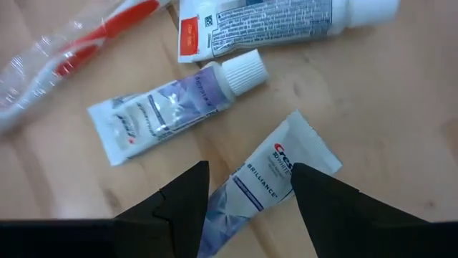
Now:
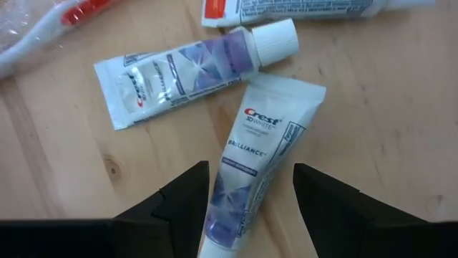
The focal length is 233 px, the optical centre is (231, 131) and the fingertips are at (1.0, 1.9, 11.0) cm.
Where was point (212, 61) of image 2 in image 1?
[188, 98]
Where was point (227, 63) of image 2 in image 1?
[202, 98]
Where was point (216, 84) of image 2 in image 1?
[195, 117]
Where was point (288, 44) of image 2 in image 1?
[256, 74]
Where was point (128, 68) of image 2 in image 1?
[116, 110]
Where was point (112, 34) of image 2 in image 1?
[101, 79]
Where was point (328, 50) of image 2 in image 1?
[301, 70]
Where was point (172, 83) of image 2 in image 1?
[155, 120]
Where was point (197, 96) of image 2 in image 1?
[180, 129]
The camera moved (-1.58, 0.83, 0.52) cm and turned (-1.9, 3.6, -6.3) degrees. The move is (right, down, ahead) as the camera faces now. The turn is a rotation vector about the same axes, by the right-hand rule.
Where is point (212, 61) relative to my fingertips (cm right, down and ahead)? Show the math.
Match in image 1: (188, 98)
Lens distortion: small
Corrected for the turn = (188, 98) rotated by (1.9, -3.6, 6.3) degrees = (177, 84)
Shift in x = 177 - 212 = -35 px
Pixels from centre = 177 - 231 = -54 px
Depth = (focal length * move right - pixels from centre * move ahead) / shift = (233 * (-1.58) - (-54) * 0.52) / (-35) = (-368.14 - (-28.08)) / (-35) = -340.06 / (-35) = 9.7 cm
Right of the camera = (x - centre x) * depth / focal length = (212 - 231) * 9.7 / 233 = -0.8 cm
Down from the camera = (y - centre y) * depth / focal length = (61 - 131) * 9.7 / 233 = -2.9 cm
Offset = (right, down, depth) - fingertips = (-0.8, -2.9, 9.7) - (1.0, 1.9, 11.0) = (-1.8, -4.8, -1.3) cm
Between the fingers? no
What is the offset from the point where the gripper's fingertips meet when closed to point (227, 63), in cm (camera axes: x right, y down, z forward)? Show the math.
Match in image 1: (202, 98)
Lens distortion: small
Corrected for the turn = (202, 98) rotated by (1.9, -3.6, 6.3) degrees = (191, 86)
Shift in x = 191 - 227 = -36 px
Pixels from centre = 191 - 231 = -40 px
Depth = (focal length * move right - pixels from centre * move ahead) / shift = (233 * (-1.58) - (-40) * 0.52) / (-36) = (-368.14 - (-20.8)) / (-36) = -347.34 / (-36) = 9.6 cm
Right of the camera = (x - centre x) * depth / focal length = (227 - 231) * 9.6 / 233 = -0.2 cm
Down from the camera = (y - centre y) * depth / focal length = (63 - 131) * 9.6 / 233 = -2.8 cm
Offset = (right, down, depth) - fingertips = (-0.2, -2.8, 9.6) - (1.0, 1.9, 11.0) = (-1.2, -4.7, -1.4) cm
Between the fingers? no
